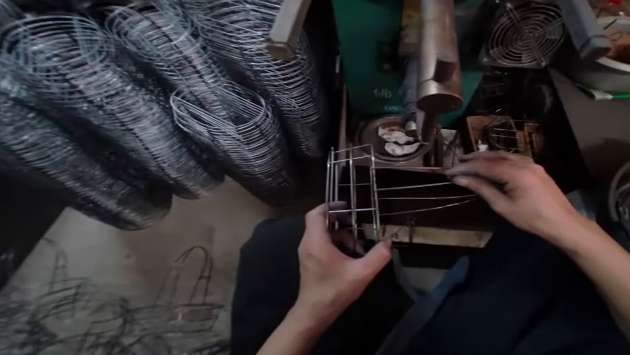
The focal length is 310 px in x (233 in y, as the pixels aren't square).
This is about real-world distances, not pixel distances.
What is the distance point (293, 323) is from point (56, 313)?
0.85 meters

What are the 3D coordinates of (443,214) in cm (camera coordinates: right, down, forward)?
(43.3, 16.7, 103.4)

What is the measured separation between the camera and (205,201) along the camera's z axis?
1.19 metres

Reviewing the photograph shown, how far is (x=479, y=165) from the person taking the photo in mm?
292

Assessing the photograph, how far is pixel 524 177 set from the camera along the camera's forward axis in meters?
0.26

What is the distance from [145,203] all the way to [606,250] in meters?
1.16

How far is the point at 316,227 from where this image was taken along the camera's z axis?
0.36 m

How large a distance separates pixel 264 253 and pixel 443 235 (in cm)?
54.4

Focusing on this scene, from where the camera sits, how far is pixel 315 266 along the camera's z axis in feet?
1.13

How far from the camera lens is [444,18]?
27.2 centimetres

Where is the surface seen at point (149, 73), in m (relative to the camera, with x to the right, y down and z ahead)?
(-0.316, -0.275, 0.669)

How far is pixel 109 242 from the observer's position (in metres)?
1.20

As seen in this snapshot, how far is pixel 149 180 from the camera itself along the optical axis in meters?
1.09

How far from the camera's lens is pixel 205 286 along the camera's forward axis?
1.10m

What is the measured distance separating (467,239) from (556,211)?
0.62 meters

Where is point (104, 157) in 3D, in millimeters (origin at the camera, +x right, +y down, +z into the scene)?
(-502, -81, 933)

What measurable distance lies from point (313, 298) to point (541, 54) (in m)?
0.60

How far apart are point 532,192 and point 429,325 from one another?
348 mm
